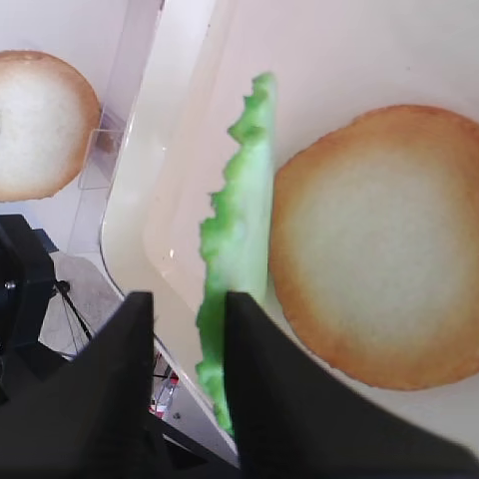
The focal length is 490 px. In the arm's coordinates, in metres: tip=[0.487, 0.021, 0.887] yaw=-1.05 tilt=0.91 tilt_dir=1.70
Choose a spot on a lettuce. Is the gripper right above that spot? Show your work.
Lettuce: at (241, 230)
Where the gripper would land: (359, 285)
Offset right in the image ≈ 0.006 m, ignoring height (the point only appears left of the landing spot because of the viewpoint)
Offset up in the image ≈ 0.023 m
Image right, in the arm's axes = (cos(yaw), sin(yaw)) = (cos(-1.05), sin(-1.05)) = (0.498, -0.867)
Image up, in the arm's axes = (-sin(yaw), cos(yaw)) = (0.867, 0.498)
Move = offset right * image right + offset up * image up = 0.006 * (0.498, -0.867) + 0.023 * (0.867, 0.498) = (0.023, 0.006) m
Target = tip + move = (0.487, 0.021) + (0.023, 0.006) = (0.510, 0.027) m
Distance to move = sqrt(0.023^2 + 0.006^2) = 0.024 m
Lined up (within 0.02 m)? 0.024 >= 0.02, so no
